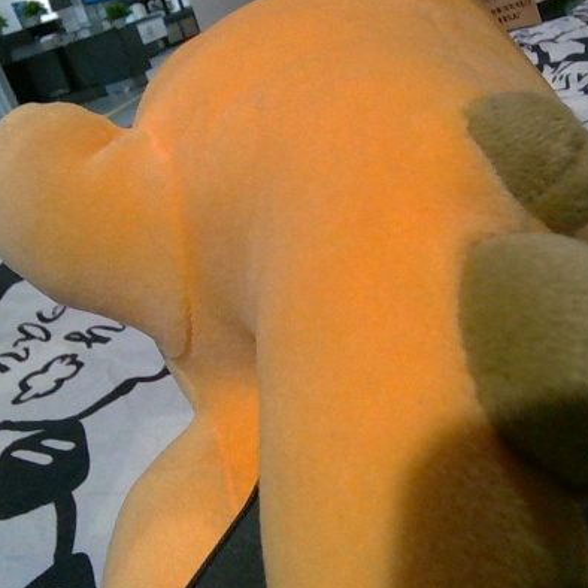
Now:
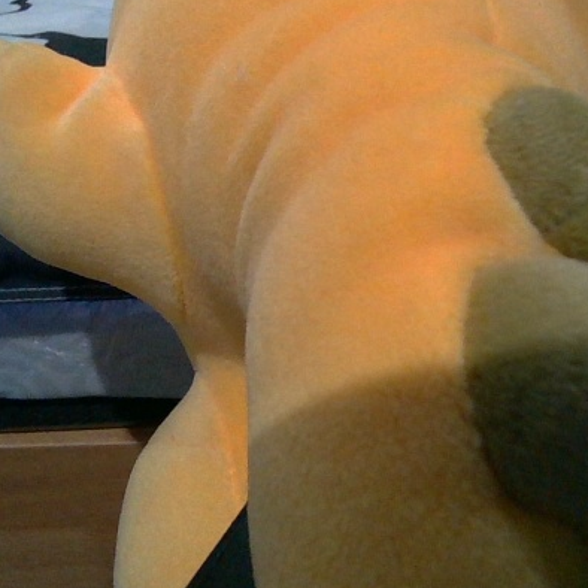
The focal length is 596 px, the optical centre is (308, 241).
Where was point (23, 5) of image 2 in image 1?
hidden
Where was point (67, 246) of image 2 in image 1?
moved
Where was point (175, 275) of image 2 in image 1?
moved
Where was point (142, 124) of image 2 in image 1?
moved
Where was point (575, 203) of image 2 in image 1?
moved
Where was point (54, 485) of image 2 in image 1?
out of view
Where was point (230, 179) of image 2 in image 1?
moved
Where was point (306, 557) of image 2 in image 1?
moved
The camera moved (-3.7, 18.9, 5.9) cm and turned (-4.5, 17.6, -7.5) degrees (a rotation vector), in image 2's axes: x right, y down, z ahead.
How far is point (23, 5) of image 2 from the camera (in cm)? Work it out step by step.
Same point in image 1: hidden, so can't triangulate
Depth by eye ≈ 47.3 cm
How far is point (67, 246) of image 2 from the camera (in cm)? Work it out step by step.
Same point in image 1: it moved, so can't triangulate
Depth by eye ≈ 11.6 cm
